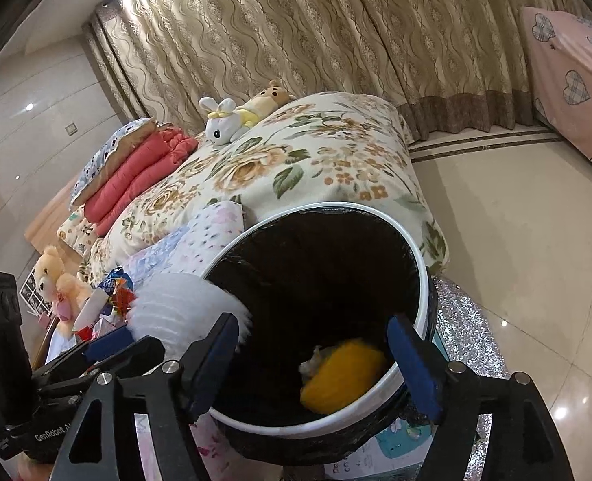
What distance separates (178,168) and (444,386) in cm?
98.7

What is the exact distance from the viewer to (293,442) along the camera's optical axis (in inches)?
4.95

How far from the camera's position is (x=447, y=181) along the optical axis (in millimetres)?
950

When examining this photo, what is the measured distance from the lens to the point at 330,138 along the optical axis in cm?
46.3

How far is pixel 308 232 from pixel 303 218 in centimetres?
1.5

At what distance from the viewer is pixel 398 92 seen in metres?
1.14

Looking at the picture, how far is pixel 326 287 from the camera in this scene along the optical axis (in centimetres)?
27.1

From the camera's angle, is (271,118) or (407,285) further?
(271,118)

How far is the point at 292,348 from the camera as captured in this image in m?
0.26

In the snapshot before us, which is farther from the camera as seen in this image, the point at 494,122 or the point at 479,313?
the point at 494,122

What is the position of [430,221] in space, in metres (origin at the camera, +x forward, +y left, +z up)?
(0.389, -0.232, 0.035)

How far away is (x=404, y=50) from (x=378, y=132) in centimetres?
94.8

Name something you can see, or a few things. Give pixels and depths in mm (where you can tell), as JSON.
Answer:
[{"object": "white-rimmed trash bin", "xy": [417, 256], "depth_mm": 147}, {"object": "yellow wrapper", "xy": [344, 372]}]

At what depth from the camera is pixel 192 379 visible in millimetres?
68

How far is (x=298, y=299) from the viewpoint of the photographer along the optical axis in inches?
11.01

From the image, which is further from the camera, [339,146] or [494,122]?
[494,122]

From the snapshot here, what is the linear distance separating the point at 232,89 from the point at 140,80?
77.0cm

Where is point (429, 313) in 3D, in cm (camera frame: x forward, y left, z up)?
(12.7, -7.8, -4.2)
